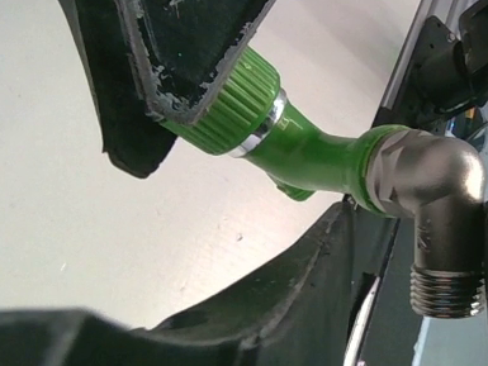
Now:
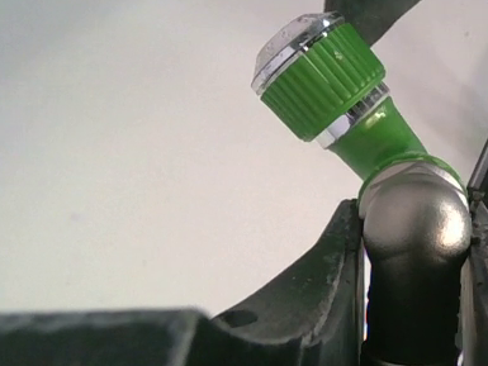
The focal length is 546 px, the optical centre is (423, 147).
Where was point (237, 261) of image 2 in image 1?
[131, 198]
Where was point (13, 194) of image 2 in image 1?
out of view
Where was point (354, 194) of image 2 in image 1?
hidden
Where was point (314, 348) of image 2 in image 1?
on the gripper
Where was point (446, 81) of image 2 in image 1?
out of view
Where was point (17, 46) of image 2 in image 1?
out of view
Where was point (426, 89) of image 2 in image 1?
out of view
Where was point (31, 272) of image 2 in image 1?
out of view
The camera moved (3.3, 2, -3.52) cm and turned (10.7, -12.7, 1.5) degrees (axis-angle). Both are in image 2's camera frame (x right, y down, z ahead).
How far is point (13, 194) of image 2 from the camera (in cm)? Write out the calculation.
Match in image 1: out of view, so can't triangulate
Estimated depth ≈ 35.7 cm
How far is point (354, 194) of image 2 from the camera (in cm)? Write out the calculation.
Match in image 1: hidden, so can't triangulate
Estimated depth ≈ 50.7 cm
